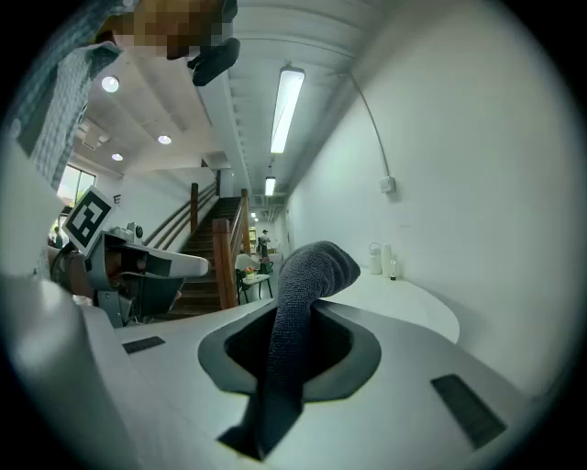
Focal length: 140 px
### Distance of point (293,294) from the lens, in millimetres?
approximately 90 mm

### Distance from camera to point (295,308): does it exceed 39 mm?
yes

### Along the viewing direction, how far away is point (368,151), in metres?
approximately 0.887 m

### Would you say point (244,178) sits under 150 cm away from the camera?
no

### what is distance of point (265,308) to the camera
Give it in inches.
approximately 3.3 in

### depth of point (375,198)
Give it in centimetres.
approximately 89.4 cm

